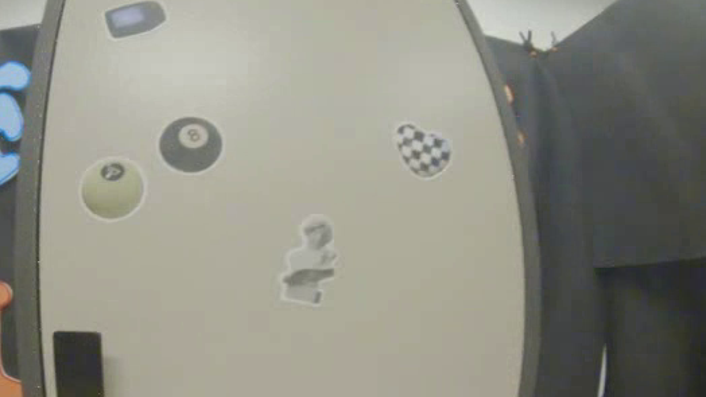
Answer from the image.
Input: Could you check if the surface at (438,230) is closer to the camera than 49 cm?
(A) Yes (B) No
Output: A
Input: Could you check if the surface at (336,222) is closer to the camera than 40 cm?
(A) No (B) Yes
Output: B
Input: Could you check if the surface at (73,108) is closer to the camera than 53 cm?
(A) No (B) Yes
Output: B
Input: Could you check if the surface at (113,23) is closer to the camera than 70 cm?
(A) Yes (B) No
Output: A
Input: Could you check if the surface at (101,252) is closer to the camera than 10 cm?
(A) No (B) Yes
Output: A
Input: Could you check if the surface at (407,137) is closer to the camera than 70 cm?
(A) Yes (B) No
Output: A
